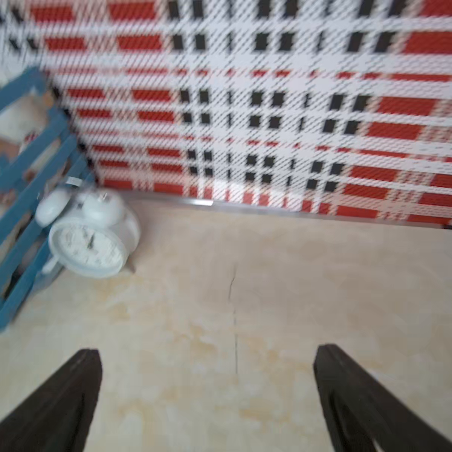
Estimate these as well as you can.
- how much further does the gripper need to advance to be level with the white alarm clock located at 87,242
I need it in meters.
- 0.235 m
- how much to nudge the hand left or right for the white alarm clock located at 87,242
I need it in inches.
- 6.3 in left
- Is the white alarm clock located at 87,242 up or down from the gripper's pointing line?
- down
